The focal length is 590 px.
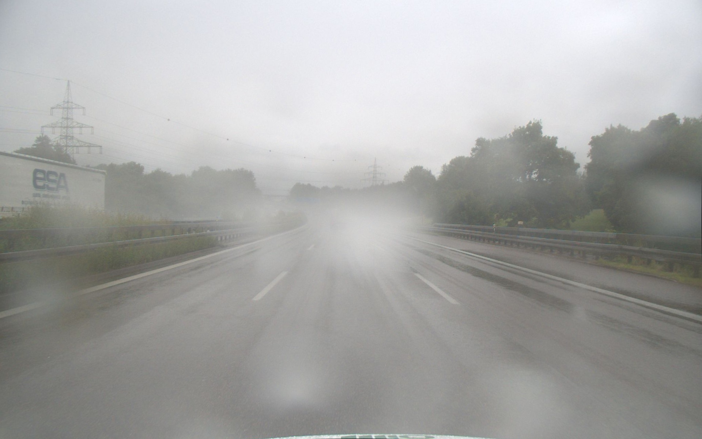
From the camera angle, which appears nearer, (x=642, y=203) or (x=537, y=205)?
(x=537, y=205)

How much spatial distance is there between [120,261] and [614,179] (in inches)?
2212

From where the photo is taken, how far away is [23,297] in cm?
1107

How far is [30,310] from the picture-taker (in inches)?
382

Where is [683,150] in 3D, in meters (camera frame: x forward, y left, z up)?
(61.97, -34.27, 6.59)

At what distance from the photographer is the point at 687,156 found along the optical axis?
62.1 metres

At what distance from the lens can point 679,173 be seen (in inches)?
2327

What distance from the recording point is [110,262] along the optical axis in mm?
15831

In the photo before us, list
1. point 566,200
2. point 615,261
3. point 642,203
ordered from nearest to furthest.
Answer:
1. point 615,261
2. point 566,200
3. point 642,203

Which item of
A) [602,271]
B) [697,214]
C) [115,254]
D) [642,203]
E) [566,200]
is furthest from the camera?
[697,214]

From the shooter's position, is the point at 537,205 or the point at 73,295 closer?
the point at 73,295

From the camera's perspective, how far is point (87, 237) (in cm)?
1511

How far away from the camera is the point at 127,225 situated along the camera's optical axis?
19.9 m

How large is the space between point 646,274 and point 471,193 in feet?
148

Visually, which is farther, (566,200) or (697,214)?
(697,214)

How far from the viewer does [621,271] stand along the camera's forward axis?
18967mm

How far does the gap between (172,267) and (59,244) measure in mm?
4511

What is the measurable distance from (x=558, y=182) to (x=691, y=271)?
115 feet

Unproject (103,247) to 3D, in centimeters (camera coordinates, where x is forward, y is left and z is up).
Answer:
(1572, 674, -80)

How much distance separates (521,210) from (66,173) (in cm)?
3532

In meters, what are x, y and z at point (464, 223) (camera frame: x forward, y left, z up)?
(62.20, -11.30, -0.74)

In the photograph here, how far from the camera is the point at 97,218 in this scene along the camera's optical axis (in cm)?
1873

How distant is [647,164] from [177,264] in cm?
5297
